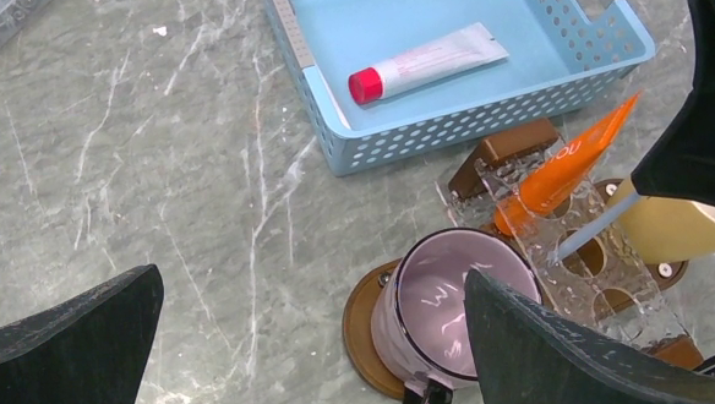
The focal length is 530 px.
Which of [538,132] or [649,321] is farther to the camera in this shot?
[538,132]

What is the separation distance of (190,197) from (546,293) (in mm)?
272

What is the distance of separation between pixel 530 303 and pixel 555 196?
248 mm

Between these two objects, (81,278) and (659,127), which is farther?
(659,127)

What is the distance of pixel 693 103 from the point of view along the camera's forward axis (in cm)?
20.3

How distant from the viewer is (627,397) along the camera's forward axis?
6.8 cm

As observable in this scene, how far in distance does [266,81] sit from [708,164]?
0.35 meters

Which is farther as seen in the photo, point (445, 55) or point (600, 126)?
point (445, 55)

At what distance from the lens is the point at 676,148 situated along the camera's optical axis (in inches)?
8.66

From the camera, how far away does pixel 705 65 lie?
0.19m

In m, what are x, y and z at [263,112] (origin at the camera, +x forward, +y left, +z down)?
(0.459, 0.082, -0.078)

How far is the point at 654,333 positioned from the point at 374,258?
0.652 ft

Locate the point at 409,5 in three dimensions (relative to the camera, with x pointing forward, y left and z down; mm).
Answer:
(537, -51, -196)

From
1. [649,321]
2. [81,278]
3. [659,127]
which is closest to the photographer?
[649,321]

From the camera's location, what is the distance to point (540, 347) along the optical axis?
9.5cm

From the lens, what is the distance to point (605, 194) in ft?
1.49

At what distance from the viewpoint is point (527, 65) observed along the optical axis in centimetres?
53.1

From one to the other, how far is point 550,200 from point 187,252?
0.861 ft

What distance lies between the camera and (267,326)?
0.39 meters

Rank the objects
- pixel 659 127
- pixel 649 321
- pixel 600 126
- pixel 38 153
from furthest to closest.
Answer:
1. pixel 659 127
2. pixel 38 153
3. pixel 649 321
4. pixel 600 126

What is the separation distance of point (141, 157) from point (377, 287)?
21.7 centimetres

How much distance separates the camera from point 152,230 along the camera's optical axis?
0.40 metres

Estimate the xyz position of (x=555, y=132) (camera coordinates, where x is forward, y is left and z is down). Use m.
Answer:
(0.384, -0.140, -0.049)
